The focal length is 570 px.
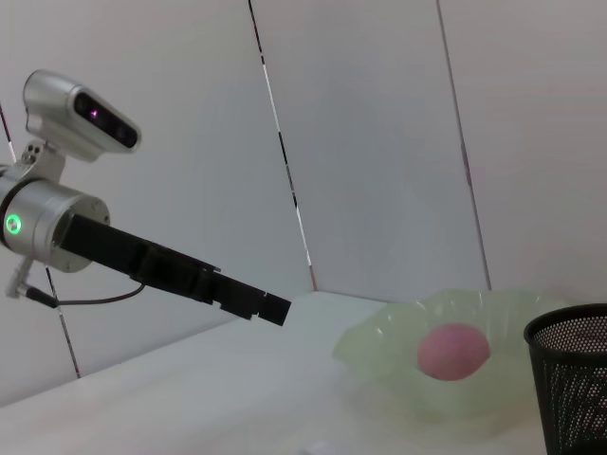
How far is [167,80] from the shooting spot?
0.873 meters

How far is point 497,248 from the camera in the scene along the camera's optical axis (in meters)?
0.637

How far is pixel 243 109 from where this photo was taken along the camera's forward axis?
93.3 centimetres

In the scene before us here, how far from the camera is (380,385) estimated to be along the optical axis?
0.481 meters

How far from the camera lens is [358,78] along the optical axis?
2.501 feet

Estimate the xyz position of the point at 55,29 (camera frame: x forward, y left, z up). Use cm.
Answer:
(79.8, 35.0, 27.4)

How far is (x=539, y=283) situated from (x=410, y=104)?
0.255 m

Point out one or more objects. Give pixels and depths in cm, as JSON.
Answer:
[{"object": "fruit plate", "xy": [389, 355], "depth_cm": 57.2}, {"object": "pink peach", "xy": [454, 351], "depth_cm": 52.0}]

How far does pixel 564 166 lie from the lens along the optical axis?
1.779 ft

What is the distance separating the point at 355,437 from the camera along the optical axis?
48.3 cm

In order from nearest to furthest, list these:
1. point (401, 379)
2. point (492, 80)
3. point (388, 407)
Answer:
1. point (401, 379)
2. point (388, 407)
3. point (492, 80)

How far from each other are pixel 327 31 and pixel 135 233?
0.404 meters

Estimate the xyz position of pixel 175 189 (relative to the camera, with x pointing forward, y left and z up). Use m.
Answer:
(0.887, 0.207, 0.062)

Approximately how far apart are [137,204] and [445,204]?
17.90 inches

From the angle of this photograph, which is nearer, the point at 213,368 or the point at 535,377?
the point at 535,377

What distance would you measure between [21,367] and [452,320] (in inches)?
23.29

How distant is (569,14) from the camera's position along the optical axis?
0.500 metres

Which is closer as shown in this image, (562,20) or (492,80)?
(562,20)
